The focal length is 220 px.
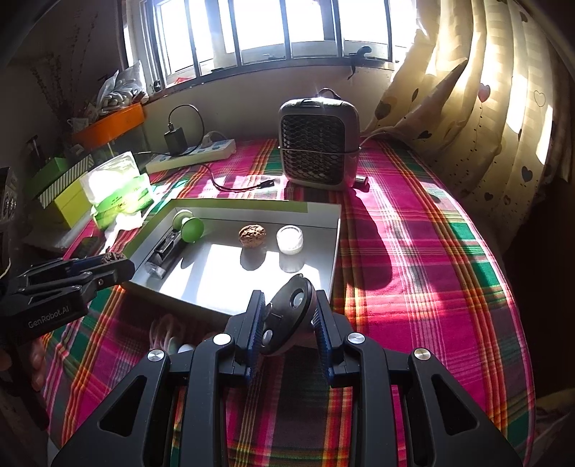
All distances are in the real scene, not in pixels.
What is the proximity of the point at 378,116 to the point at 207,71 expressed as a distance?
0.515 metres

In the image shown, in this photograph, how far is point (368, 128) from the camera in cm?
47.8

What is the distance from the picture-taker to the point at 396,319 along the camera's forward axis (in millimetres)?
168

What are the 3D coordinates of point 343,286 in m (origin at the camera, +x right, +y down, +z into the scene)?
(0.055, 0.043, 0.200)

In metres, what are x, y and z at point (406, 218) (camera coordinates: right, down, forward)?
(0.160, -0.029, 0.259)

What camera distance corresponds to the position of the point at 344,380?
2.55 inches

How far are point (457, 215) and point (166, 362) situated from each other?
0.365m

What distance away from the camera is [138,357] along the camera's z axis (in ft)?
0.519

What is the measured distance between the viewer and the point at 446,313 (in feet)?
0.524

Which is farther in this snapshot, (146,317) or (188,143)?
(188,143)

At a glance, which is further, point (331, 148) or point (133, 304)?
point (331, 148)

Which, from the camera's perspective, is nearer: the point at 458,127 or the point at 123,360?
the point at 123,360

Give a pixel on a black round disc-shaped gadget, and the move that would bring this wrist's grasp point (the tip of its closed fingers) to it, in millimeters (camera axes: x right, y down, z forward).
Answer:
(288,316), offset (0, -1, -30)

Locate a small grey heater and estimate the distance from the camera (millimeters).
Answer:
(318,144), 272 millimeters

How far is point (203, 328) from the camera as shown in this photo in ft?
0.597

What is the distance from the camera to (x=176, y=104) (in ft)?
1.782

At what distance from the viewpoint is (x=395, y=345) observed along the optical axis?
151 millimetres

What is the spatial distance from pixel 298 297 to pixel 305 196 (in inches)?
9.04

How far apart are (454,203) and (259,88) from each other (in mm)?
545
